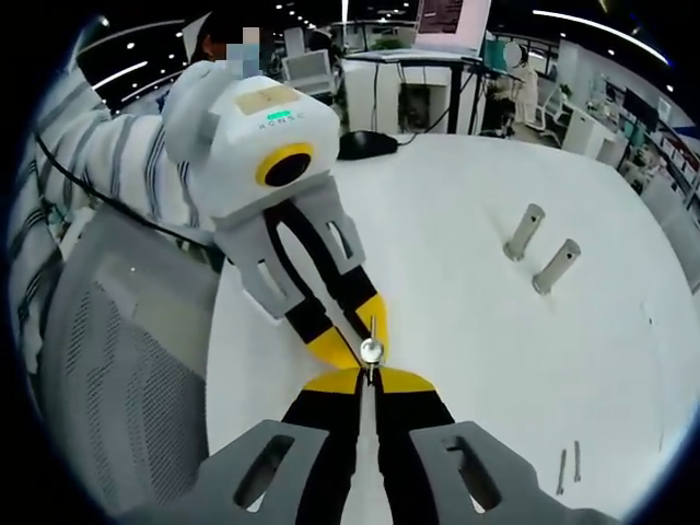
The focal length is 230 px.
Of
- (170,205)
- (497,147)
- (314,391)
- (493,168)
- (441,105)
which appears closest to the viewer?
(314,391)

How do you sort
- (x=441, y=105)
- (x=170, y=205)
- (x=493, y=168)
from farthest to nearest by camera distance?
(x=441, y=105) → (x=493, y=168) → (x=170, y=205)

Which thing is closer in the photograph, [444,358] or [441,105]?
[444,358]

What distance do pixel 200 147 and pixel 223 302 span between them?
0.178 m

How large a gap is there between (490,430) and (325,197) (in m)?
0.209

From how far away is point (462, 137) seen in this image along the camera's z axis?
39.4 centimetres

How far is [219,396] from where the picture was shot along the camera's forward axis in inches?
5.95

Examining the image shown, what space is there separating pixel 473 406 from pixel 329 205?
179mm

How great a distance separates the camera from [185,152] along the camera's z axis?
0.235ft

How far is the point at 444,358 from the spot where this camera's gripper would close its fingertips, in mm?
73

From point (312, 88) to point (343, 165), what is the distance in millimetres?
2281

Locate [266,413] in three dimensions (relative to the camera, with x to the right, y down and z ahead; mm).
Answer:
(-75, 117, 145)

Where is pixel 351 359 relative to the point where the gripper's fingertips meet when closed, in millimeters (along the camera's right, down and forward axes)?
(-10, -5, 9)

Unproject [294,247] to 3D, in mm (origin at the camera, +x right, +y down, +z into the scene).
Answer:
(-72, -20, 242)

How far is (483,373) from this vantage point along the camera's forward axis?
0.152 m

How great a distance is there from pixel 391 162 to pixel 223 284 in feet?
0.953

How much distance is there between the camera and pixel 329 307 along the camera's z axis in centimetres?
19.9

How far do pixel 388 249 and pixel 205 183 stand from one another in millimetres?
181

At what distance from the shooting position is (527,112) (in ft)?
4.248

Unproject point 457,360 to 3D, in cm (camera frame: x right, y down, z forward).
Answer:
(7.6, 7.4, 16.2)

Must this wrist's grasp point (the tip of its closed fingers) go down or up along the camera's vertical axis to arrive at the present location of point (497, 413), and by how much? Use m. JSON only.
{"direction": "down", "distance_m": 0.053}

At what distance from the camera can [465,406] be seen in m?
0.139

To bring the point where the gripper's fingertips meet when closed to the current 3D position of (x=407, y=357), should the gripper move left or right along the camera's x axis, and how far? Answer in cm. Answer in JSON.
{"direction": "right", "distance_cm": 3.2}

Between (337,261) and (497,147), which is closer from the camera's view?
(337,261)

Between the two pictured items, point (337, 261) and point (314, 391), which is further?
point (337, 261)

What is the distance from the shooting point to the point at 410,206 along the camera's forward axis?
0.880 feet

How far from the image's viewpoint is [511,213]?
0.254 meters
